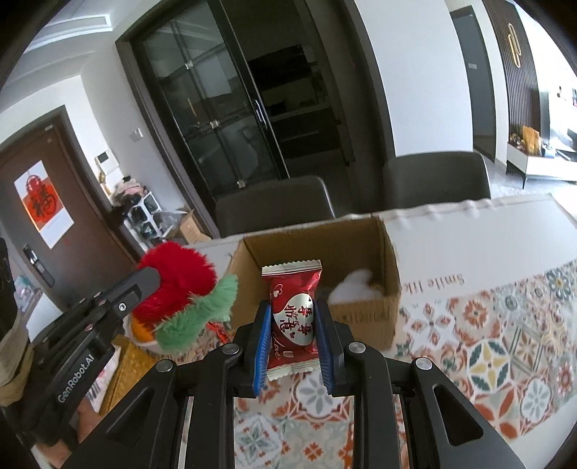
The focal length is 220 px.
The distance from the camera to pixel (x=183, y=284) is 0.14 metres.
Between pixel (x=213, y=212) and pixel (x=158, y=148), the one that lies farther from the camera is pixel (x=213, y=212).
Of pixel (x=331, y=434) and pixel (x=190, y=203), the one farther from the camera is pixel (x=190, y=203).
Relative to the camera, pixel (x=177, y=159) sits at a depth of 1.47 metres.
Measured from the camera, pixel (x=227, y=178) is 1.60 metres away.
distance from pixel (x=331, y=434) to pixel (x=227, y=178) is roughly 1.69 metres
